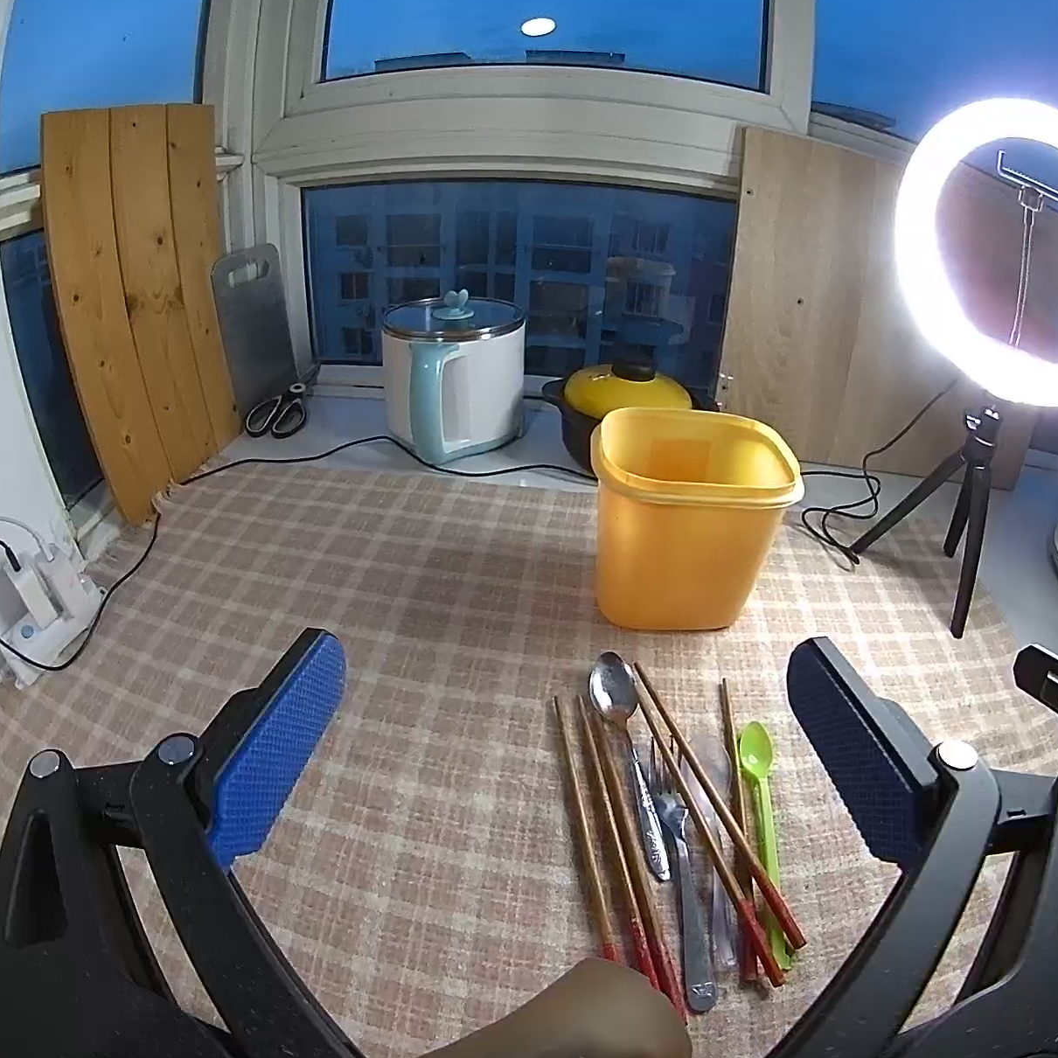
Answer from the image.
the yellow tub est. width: 125mm
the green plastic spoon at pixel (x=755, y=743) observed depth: 311mm
